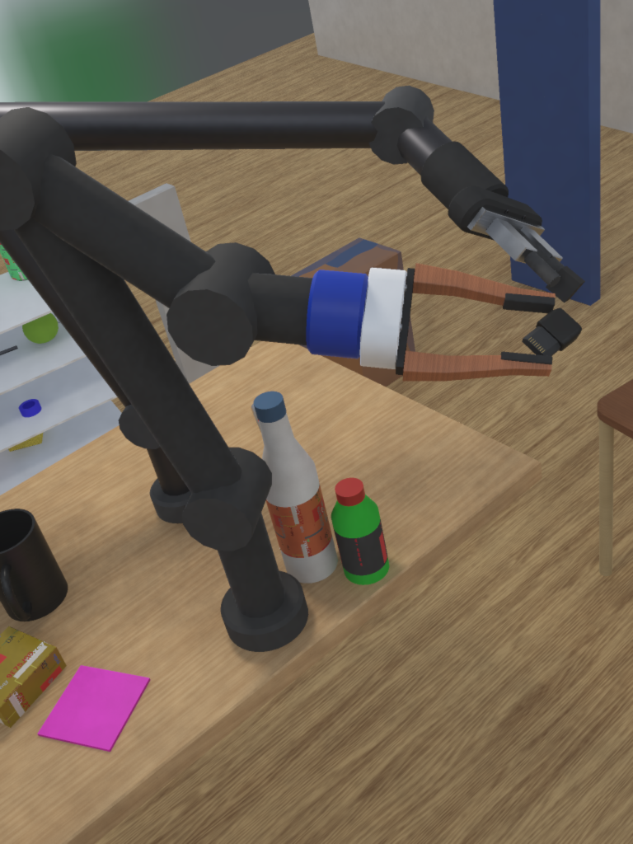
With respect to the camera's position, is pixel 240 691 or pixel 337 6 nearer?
pixel 240 691

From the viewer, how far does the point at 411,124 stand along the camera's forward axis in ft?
3.044

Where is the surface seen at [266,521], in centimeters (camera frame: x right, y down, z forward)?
(-6.1, 12.1, 110.4)

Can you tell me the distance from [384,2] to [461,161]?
15.040 feet

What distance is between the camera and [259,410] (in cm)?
88.9

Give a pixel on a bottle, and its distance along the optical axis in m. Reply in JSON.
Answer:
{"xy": [294, 496], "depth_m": 0.933}

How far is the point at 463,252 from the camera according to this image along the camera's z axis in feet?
10.917

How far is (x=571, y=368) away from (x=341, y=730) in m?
1.321

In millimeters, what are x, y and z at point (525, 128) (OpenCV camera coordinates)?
(625, -876, 2716)

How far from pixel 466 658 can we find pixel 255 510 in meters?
1.187

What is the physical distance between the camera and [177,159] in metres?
4.731

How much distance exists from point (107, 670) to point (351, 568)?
10.99 inches

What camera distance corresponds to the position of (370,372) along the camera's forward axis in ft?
8.739

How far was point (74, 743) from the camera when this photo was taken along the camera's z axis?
35.16 inches

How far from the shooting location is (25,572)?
1.004 metres

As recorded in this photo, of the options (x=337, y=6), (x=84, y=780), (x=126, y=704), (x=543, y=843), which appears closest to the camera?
(x=84, y=780)

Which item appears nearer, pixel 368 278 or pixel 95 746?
pixel 368 278

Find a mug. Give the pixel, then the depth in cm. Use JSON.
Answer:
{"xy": [27, 569], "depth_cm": 100.5}

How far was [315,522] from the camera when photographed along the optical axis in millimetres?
963
